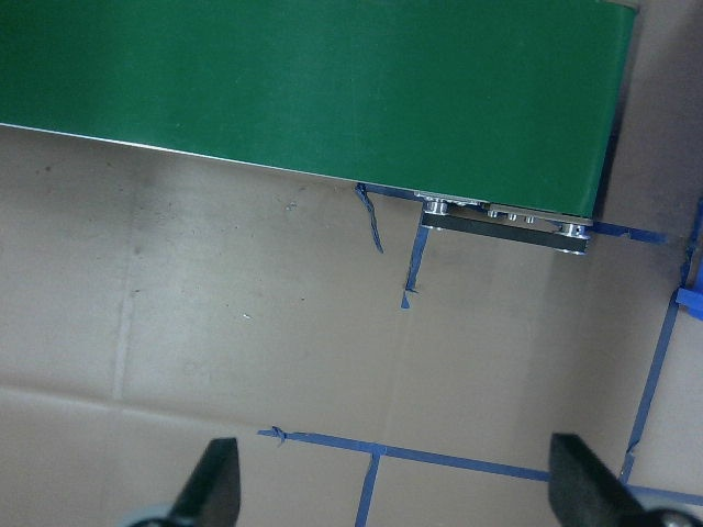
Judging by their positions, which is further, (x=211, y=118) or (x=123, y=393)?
(x=123, y=393)

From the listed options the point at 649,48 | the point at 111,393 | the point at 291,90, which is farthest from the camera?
the point at 111,393

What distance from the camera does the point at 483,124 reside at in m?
0.371

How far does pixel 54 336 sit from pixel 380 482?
1.087 ft

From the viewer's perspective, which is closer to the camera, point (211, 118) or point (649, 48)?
point (211, 118)

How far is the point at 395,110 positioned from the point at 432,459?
32.0cm

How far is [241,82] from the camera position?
1.206ft

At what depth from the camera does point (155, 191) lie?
1.465 ft

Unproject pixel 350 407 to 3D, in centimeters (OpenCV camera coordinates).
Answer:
(-0.3, 13.4, 47.5)

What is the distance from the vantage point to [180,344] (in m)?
0.467

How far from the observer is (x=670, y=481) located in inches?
19.20

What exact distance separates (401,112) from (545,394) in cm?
29.1

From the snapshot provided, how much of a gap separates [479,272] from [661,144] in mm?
191

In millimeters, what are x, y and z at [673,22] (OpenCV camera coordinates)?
(270, -203, 427)

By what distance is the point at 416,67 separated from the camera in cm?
36.6

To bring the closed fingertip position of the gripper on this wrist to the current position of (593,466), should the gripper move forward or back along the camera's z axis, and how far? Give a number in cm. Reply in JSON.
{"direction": "back", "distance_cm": 3.7}

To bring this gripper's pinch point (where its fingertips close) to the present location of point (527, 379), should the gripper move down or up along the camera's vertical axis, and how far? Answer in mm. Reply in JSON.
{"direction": "down", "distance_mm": 49}

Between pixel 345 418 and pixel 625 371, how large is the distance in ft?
0.863

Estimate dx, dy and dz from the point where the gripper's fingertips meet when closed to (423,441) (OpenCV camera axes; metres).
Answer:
(0.054, 0.110, 0.320)

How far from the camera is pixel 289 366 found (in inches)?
18.50

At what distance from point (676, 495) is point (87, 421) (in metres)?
0.566

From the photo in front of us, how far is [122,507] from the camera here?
1.606 ft

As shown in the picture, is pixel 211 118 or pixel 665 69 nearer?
pixel 211 118

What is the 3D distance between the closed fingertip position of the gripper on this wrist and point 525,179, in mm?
272

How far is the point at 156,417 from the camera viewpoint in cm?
47.7

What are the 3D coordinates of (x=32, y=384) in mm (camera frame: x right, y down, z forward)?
(-298, 113, 472)

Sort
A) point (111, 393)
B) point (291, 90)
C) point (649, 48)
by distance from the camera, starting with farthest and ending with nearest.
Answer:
point (111, 393), point (649, 48), point (291, 90)
